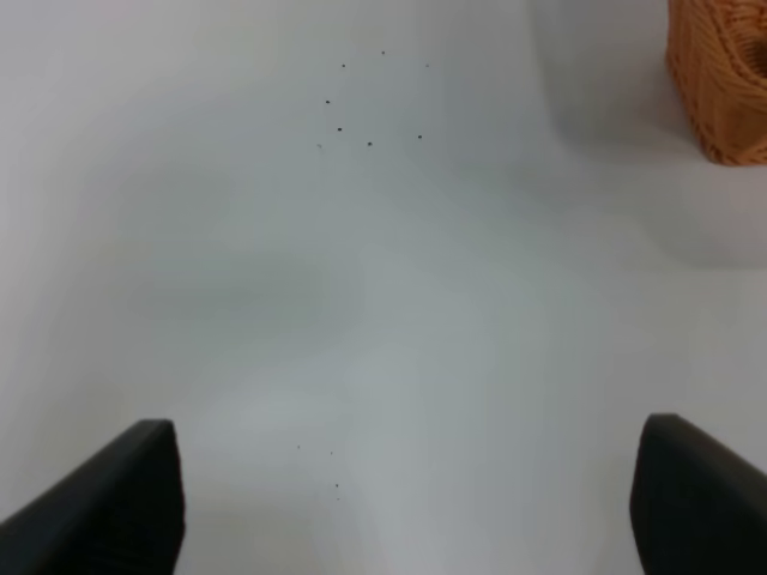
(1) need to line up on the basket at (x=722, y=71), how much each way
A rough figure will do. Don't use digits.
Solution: Right by eighteen centimetres / up by three centimetres.
